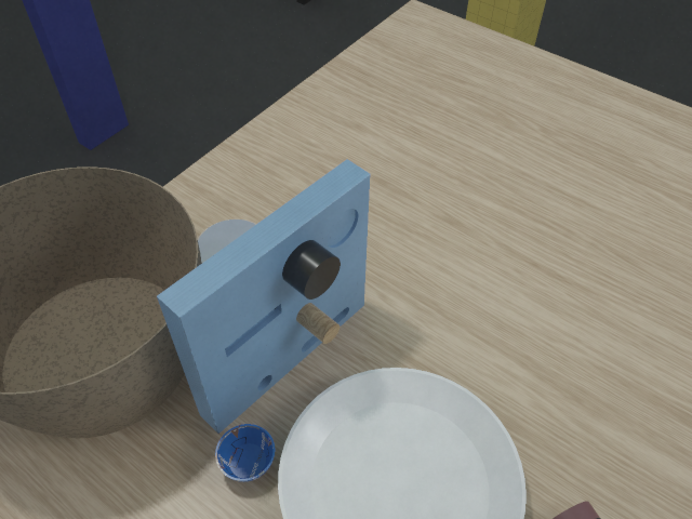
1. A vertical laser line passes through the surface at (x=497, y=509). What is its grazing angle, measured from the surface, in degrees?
57°
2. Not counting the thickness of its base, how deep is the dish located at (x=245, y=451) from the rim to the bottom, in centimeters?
2.1 cm
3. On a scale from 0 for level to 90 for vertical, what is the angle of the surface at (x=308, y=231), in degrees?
90°
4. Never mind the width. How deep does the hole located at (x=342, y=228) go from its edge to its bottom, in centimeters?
0.4 cm
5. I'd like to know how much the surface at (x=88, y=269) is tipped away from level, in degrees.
70°
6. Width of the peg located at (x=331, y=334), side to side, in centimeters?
2.2 cm
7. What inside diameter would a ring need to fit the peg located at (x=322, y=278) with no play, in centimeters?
4.2 cm
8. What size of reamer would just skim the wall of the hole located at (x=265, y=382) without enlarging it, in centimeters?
1.9 cm
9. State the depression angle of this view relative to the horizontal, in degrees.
51°
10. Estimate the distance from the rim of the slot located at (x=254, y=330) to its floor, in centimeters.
0.7 cm
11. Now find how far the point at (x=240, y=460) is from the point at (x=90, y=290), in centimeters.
26.1 cm
